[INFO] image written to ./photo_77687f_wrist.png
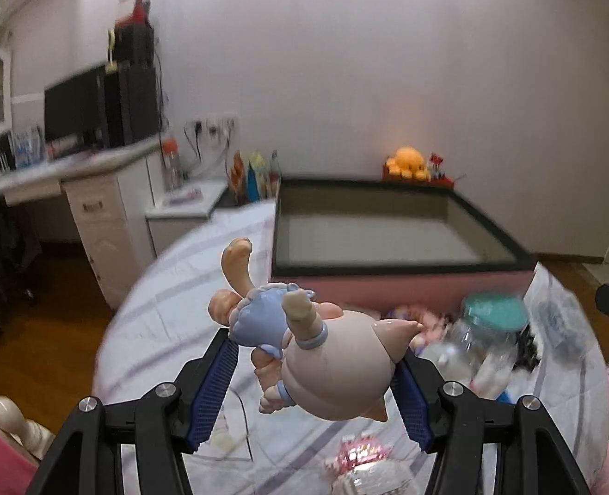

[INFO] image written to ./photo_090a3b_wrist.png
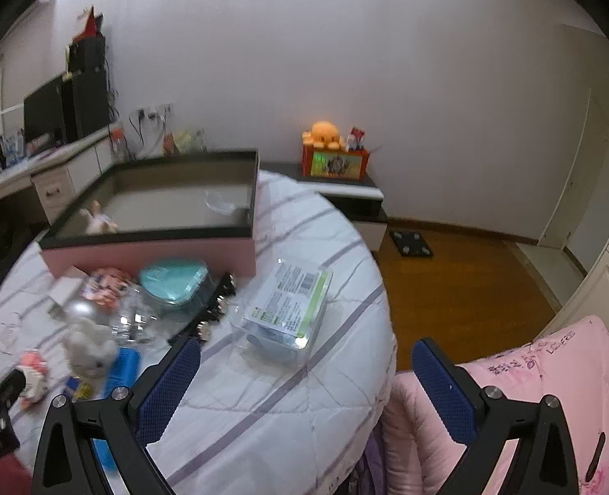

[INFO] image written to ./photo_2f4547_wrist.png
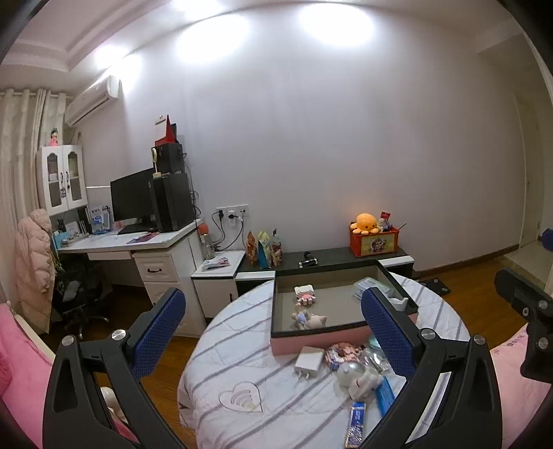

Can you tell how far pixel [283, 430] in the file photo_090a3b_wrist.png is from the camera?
13.3 cm
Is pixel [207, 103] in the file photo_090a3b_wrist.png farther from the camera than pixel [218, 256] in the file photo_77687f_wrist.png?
yes
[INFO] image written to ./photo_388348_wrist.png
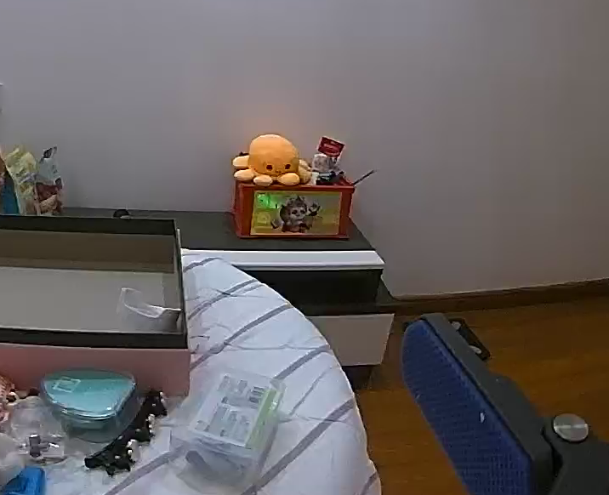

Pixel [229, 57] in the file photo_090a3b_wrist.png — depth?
98.7 cm
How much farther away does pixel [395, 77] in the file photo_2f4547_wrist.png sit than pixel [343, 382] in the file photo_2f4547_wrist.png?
92.2 cm
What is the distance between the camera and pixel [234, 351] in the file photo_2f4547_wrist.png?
34.8 cm
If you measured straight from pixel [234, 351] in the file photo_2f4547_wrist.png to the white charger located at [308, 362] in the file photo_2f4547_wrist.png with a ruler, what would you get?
14.4 cm
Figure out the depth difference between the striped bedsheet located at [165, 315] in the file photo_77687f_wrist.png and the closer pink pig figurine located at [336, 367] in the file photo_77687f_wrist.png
15.2 cm
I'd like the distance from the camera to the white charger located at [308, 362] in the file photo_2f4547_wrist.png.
29.0 cm
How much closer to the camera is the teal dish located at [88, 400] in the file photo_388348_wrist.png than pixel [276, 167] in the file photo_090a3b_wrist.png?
99.7 cm
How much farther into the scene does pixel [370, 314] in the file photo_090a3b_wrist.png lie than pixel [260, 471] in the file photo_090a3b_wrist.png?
11.3 cm
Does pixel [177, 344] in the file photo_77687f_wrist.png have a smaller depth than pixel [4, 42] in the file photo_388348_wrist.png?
yes
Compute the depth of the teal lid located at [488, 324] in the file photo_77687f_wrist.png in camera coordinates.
20.3 cm
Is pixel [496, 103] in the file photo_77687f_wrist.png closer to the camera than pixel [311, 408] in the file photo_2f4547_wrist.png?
no
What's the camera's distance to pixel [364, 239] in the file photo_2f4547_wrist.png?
130.9 cm
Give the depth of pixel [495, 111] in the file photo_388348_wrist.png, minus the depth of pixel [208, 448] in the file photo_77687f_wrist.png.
159.7 cm
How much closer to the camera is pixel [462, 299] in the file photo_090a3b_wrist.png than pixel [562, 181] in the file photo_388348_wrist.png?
69.5 cm
